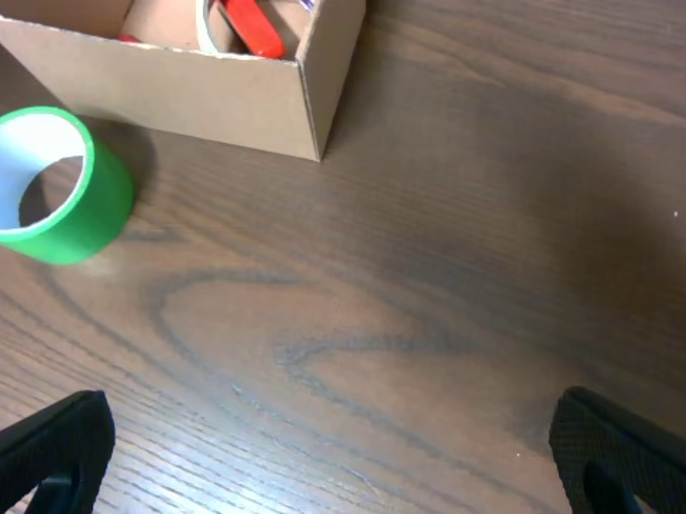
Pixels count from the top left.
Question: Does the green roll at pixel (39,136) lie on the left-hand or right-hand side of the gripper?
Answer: left

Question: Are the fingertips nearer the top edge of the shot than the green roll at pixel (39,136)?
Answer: no

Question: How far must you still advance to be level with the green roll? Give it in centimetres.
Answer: approx. 23.4 cm

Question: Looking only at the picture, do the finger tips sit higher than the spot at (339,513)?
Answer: yes

